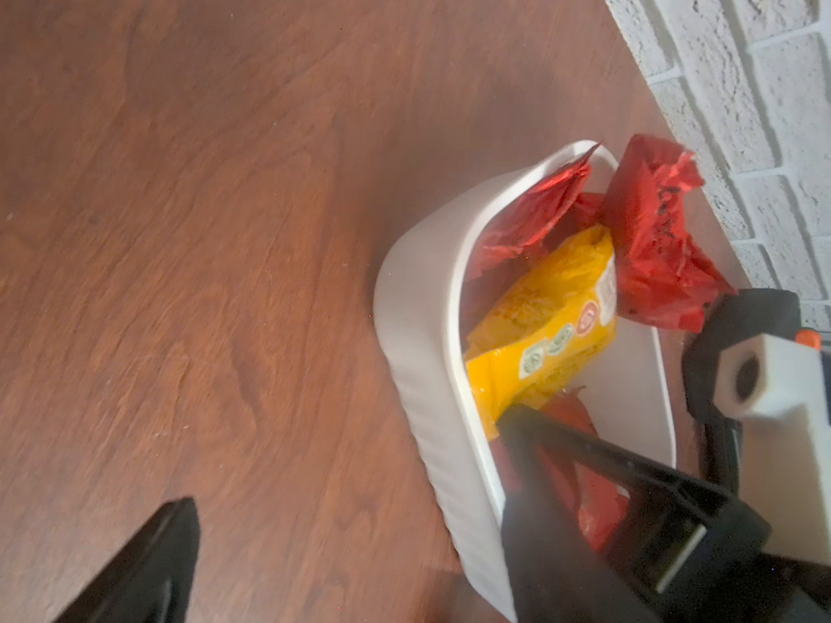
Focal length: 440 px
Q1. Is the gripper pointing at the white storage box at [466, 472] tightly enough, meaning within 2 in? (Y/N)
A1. N

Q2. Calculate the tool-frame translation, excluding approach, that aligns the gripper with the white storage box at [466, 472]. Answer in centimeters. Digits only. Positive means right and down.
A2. [5, 9]

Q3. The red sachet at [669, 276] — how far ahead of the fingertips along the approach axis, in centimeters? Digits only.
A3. 13

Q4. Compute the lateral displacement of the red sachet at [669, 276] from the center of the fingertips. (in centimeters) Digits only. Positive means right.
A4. 16

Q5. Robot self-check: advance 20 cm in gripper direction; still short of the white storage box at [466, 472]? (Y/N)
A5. N

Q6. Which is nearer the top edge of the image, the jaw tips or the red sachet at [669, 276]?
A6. the red sachet at [669, 276]

